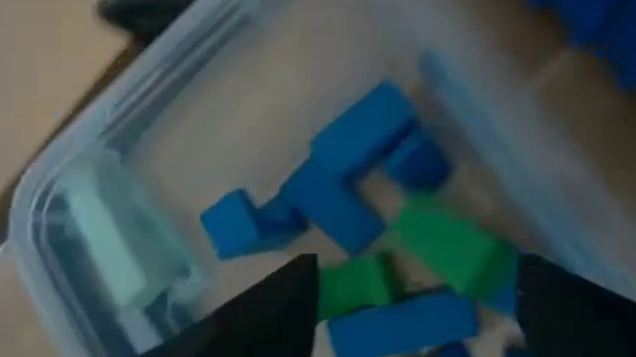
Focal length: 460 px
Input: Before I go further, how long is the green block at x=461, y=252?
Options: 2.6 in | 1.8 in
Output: 2.6 in
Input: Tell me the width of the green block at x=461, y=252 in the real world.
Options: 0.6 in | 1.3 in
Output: 1.3 in
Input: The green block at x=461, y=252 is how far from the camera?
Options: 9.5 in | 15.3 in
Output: 9.5 in
